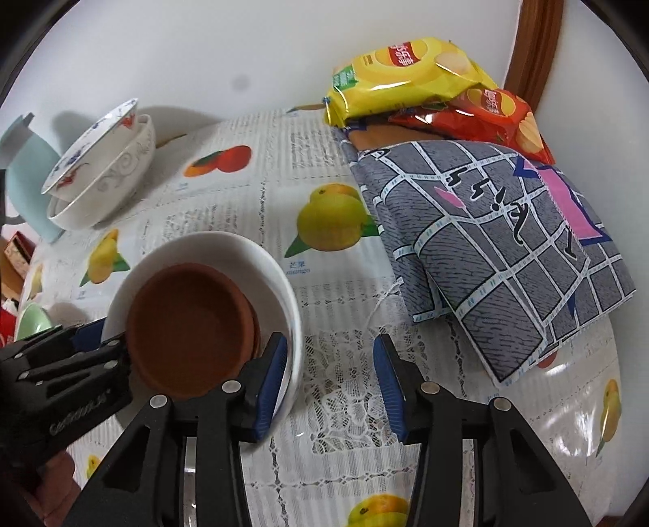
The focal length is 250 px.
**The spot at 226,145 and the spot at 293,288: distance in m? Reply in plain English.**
A string stretched from the spot at 226,145 to the spot at 293,288 would measure 0.216 m.

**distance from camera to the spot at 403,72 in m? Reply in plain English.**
The spot at 403,72 sits 0.178 m from the camera.

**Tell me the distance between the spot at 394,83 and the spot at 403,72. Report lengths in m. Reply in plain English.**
A string stretched from the spot at 394,83 to the spot at 403,72 would measure 0.018 m.

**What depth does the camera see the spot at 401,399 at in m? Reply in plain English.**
The range from the camera to the spot at 401,399 is 0.070 m.

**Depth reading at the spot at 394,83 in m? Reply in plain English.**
Measured from the camera, the spot at 394,83 is 0.184 m away.

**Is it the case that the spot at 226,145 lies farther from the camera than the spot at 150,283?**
yep

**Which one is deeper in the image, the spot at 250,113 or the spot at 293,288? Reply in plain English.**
Given the spot at 293,288 and the spot at 250,113, the farther one from the lens is the spot at 250,113.

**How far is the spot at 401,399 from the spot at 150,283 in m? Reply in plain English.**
As the crow flies, the spot at 401,399 to the spot at 150,283 is 0.136 m.

